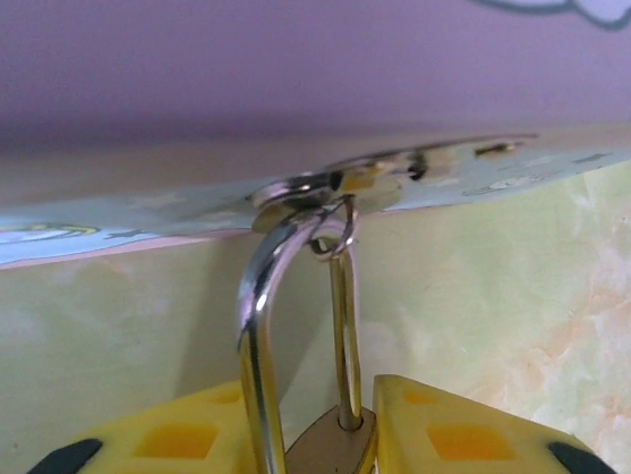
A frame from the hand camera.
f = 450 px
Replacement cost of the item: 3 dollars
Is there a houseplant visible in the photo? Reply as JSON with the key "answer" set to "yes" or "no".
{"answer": "no"}
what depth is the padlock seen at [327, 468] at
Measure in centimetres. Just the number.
7.9
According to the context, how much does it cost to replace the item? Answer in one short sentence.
Replacing the item costs 3 dollars.
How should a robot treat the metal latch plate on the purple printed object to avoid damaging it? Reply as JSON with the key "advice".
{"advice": "Do not pry or yank the metal latch plate; move anything attached to it gently so it does not bend or tear loose."}
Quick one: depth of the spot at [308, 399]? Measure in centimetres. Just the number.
10.0
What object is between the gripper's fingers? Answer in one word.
Padlock
